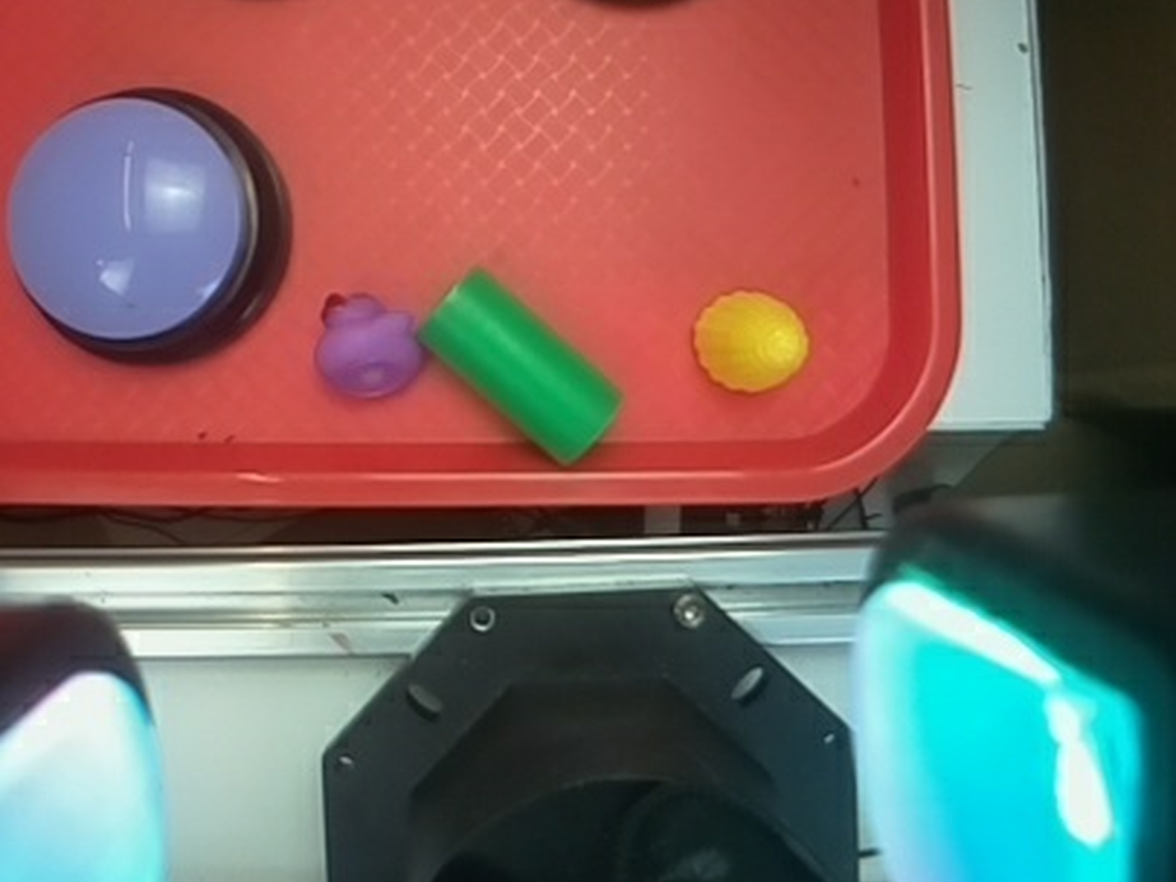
As a shutter curtain closes across the frame starting from the right, which is hidden last, the cylinder at (527, 367) or the cone at (750, 340)?
the cylinder

Which way in the image should the cone at (750, 340) be dragged so it ends up nearer the cylinder at (527, 367), right or left?
left

